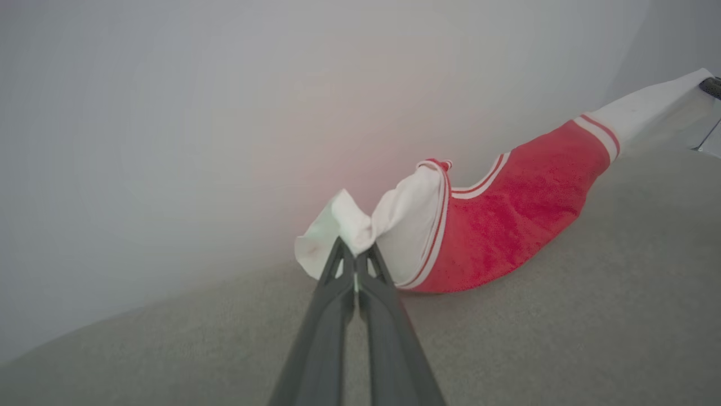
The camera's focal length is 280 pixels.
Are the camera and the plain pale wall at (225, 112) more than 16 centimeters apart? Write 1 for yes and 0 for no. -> 1
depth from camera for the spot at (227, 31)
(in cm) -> Approximately 22.6 centimeters.
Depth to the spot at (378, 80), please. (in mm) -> Approximately 292 millimeters.
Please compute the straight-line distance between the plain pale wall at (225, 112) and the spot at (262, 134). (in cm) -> Approximately 4.0 centimeters.
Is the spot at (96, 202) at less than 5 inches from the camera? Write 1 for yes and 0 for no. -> 0
